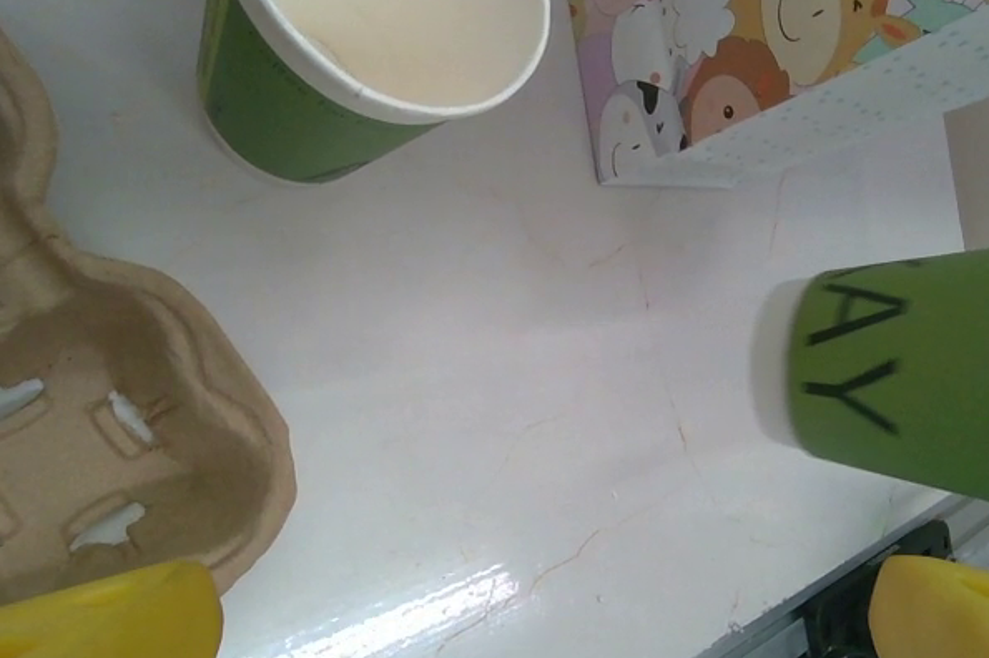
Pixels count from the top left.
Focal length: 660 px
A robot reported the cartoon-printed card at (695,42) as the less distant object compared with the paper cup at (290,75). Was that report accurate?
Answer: no
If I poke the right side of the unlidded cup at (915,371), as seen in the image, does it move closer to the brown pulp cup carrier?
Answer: yes
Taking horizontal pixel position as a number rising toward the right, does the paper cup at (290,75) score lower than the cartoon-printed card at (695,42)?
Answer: yes
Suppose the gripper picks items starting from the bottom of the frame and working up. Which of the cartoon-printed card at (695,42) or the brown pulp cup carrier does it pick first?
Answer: the brown pulp cup carrier
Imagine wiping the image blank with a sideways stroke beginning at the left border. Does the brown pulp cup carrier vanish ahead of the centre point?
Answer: yes
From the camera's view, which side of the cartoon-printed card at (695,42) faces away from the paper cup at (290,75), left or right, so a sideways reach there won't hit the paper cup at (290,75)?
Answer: right
